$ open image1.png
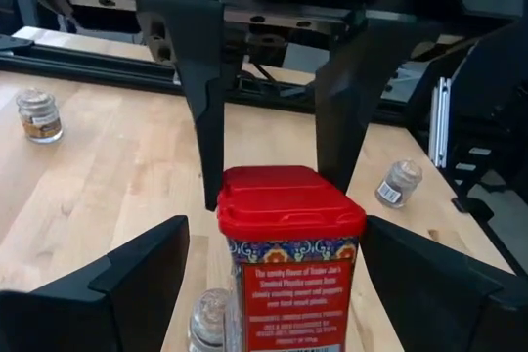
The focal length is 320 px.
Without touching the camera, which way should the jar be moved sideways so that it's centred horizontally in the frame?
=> Left.
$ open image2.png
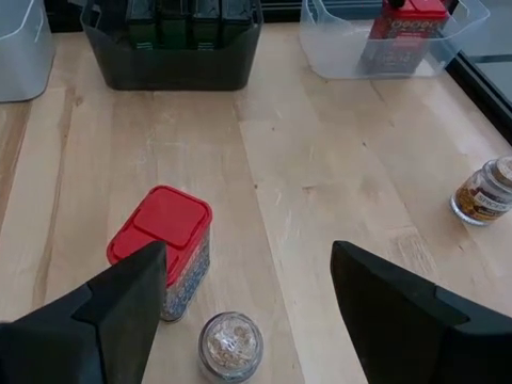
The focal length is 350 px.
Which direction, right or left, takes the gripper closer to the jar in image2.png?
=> Right.
